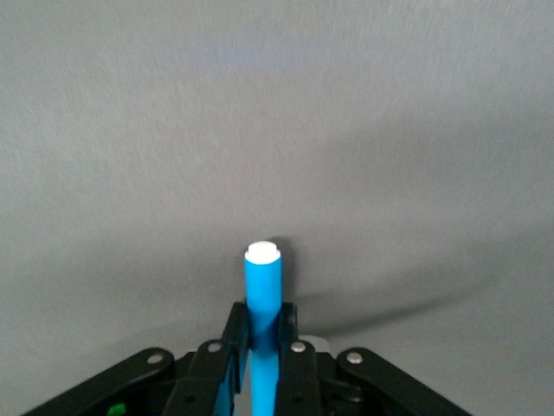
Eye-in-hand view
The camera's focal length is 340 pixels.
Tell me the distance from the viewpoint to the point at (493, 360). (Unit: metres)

~0.154 metres

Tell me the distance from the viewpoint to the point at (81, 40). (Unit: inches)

~5.3 inches

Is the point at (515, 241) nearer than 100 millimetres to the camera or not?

No

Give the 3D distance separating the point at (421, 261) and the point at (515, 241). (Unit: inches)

~1.6 inches

